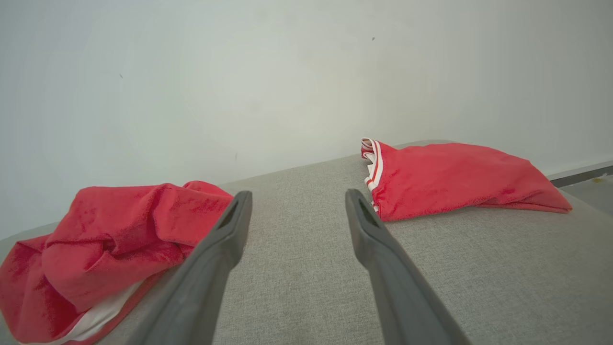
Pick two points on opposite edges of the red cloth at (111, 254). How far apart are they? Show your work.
Real size ≈ 10.7 cm
Opposite edges: (69, 210), (146, 291)
Apparent size = √((146 - 69)² + (291 - 210)²) = 112 px
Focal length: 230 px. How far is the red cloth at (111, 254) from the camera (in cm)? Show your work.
Depth = focal length · real size / apparent size = 230 · 10.7 / 112 = 22.0 cm
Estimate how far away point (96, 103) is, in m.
0.53
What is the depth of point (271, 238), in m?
0.28
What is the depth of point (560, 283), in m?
0.18
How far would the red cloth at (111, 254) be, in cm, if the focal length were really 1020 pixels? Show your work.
Depth = focal length · real size / apparent size = 1020 · 10.7 / 112 = 97.4 cm
